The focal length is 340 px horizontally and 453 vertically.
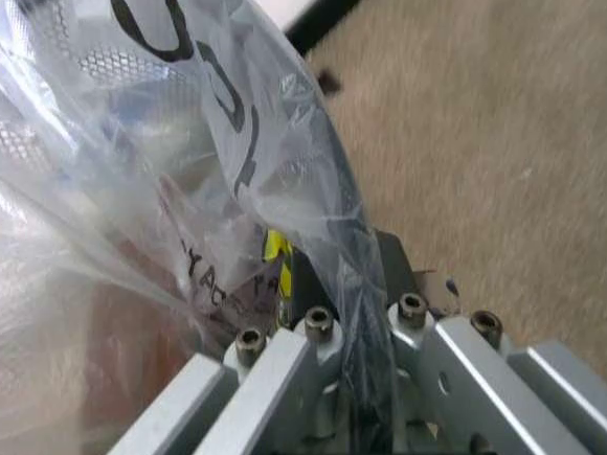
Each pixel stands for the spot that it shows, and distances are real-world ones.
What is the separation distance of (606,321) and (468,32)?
11.06 inches

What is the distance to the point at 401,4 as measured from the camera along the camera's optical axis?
48.0 cm

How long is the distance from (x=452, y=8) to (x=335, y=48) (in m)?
0.169

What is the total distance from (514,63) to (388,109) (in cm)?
14.8

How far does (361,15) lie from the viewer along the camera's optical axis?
512mm

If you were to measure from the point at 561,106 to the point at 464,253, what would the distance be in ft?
0.499

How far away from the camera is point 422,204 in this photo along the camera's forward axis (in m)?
0.411

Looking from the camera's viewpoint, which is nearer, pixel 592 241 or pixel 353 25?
pixel 592 241

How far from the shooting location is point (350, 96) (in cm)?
49.6

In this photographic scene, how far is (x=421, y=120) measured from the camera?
17.09 inches

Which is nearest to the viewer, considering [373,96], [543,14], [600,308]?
[600,308]

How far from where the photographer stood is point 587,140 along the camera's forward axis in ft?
1.105

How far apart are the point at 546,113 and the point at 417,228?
0.162 meters

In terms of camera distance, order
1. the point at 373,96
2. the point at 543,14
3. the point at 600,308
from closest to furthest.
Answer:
1. the point at 600,308
2. the point at 543,14
3. the point at 373,96

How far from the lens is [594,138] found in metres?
0.334

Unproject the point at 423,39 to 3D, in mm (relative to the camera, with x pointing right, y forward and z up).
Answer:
(160, 452, 189)

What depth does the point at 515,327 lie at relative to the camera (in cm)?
33.1

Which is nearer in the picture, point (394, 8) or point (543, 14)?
point (543, 14)

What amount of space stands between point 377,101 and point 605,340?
31.6cm

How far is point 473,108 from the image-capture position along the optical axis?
40.4 centimetres

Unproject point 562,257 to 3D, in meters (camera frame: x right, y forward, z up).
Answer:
(0.250, 0.326, -0.022)

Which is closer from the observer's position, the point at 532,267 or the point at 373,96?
the point at 532,267

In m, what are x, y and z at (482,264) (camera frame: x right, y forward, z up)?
(0.191, 0.361, -0.029)
